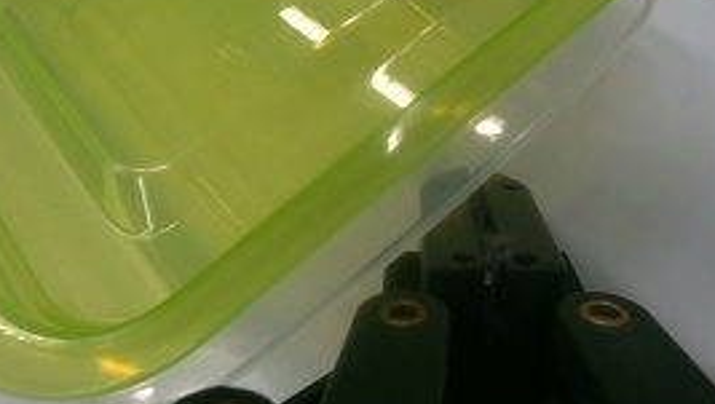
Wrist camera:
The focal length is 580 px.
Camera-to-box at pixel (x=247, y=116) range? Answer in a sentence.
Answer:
The depth at the box at pixel (x=247, y=116) is 14.2 cm.
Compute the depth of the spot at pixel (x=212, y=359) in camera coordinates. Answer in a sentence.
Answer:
The range from the camera to the spot at pixel (x=212, y=359) is 10.0 cm.
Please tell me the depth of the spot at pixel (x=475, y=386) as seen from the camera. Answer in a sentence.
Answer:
The picture puts the spot at pixel (x=475, y=386) at a depth of 7.8 cm.
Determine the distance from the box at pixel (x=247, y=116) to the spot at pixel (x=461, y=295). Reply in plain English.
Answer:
Straight-line distance, the box at pixel (x=247, y=116) to the spot at pixel (x=461, y=295): 8.3 cm.
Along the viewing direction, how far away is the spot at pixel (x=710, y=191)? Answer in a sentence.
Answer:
From the lens, the spot at pixel (x=710, y=191) is about 11.0 cm away.
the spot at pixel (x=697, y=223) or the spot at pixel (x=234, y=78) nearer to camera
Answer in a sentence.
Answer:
Of the spot at pixel (x=697, y=223) and the spot at pixel (x=234, y=78), the lower depth value goes to the spot at pixel (x=697, y=223).
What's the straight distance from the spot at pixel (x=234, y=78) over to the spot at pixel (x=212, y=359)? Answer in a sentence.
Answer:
From the spot at pixel (x=234, y=78) to the spot at pixel (x=212, y=359) it is 7.6 cm.
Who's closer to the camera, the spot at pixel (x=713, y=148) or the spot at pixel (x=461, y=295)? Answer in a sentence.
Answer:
The nearer to the camera, of the spot at pixel (x=713, y=148) and the spot at pixel (x=461, y=295), is the spot at pixel (x=461, y=295).
